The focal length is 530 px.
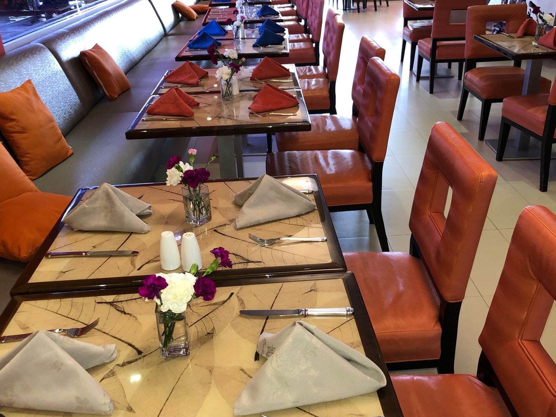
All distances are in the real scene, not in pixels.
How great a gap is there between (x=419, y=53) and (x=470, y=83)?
57.6 inches

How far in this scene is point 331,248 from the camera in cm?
135

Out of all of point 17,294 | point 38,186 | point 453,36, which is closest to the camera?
point 17,294

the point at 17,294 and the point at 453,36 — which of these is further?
the point at 453,36

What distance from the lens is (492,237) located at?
2.70 meters

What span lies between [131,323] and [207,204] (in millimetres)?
453

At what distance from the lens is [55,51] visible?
3241 millimetres

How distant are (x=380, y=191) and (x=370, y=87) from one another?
453 mm

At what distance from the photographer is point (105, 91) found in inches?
144

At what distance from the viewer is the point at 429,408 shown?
1.17 meters

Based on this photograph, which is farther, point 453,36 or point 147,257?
point 453,36

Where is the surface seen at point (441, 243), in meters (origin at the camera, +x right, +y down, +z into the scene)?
(0.44, 0.09, 1.42)

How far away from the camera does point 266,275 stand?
1262 mm

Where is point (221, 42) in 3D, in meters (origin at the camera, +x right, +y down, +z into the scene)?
(-0.41, -1.20, 3.91)

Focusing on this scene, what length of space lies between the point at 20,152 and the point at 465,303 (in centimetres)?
209

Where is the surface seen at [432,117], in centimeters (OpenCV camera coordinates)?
(130, -76, 448)

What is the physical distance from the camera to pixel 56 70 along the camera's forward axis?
3.13m

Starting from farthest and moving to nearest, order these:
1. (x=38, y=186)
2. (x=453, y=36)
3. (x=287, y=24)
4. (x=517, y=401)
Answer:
(x=287, y=24), (x=453, y=36), (x=38, y=186), (x=517, y=401)

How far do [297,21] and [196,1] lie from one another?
290 centimetres

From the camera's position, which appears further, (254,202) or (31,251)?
(31,251)

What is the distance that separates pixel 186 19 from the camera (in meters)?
6.95

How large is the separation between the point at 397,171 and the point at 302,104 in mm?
1253

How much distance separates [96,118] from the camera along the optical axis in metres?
3.34
